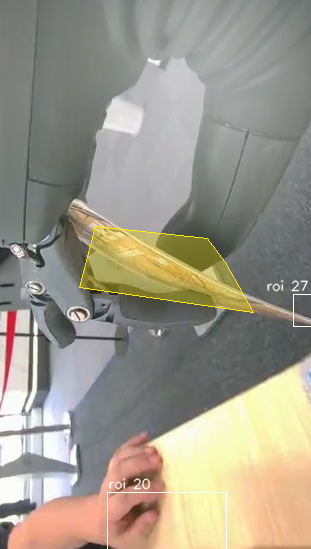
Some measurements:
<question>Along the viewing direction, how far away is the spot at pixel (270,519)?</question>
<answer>Approx. 24.8 centimetres.</answer>
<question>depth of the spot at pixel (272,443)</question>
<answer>Approx. 25.5 centimetres.</answer>
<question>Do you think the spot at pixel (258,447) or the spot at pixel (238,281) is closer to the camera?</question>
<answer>The spot at pixel (258,447).</answer>
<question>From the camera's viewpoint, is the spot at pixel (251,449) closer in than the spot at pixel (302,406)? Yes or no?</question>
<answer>No.</answer>
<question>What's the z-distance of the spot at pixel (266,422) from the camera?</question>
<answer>Approx. 26.3 centimetres.</answer>
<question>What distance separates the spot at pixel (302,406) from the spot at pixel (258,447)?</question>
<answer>Approx. 6.1 centimetres.</answer>
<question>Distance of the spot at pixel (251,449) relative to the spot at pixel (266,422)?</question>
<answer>Approx. 3.1 centimetres.</answer>
